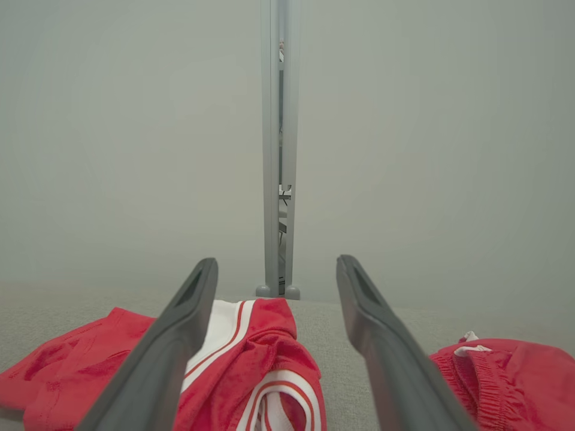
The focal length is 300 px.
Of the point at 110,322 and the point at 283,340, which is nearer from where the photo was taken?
the point at 283,340

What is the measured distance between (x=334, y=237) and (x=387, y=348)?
0.62 metres

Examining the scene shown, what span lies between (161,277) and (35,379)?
507 millimetres

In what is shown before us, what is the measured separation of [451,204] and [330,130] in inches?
11.71

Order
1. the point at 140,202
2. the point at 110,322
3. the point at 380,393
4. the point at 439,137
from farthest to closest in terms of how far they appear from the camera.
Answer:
the point at 140,202, the point at 439,137, the point at 110,322, the point at 380,393

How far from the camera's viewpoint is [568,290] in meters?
0.64

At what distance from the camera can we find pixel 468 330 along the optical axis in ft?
1.26

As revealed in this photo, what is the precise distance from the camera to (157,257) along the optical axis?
2.424 feet

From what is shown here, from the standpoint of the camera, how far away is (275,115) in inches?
24.79

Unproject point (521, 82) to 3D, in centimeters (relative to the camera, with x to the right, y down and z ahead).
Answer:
(43.8, -24.9, 55.3)

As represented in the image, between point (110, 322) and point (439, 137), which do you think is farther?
point (439, 137)

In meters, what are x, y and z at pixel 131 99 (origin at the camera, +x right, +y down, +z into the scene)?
(-0.350, -0.261, 0.640)

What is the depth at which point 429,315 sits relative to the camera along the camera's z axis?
1.392 feet

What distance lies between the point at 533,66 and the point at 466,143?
174 millimetres

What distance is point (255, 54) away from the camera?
59.7cm

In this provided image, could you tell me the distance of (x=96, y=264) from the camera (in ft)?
2.50

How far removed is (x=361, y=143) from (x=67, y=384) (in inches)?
23.42

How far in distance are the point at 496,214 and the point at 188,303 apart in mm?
709

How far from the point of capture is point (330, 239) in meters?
0.69

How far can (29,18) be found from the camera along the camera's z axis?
599 mm

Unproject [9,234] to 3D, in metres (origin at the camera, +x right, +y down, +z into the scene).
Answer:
(-0.772, 0.053, 0.762)

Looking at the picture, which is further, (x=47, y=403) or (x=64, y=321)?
(x=64, y=321)

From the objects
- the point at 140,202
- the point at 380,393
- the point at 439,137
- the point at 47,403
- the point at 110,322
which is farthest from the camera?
the point at 140,202
